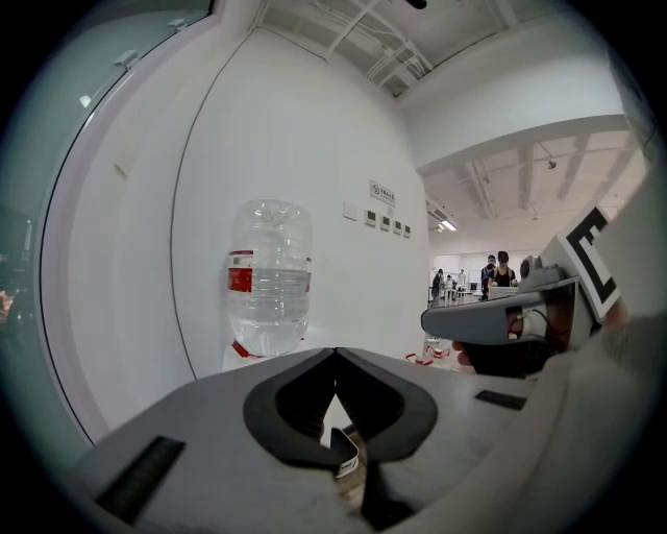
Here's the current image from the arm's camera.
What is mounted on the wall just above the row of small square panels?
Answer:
It's a small rectangular sign with dark markings on it.
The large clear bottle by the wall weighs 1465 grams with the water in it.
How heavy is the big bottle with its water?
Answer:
1465 grams
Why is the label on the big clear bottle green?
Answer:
It's not green; it's red.
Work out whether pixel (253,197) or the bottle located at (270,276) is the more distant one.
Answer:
Pixel (253,197)
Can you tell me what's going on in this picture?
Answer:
A fisheye view past a gripper's dark jaws shows a large clear plastic bottle by a white wall, with people in a bright room in the background.
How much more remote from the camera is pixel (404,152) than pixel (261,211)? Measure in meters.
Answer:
Around 0.877 m
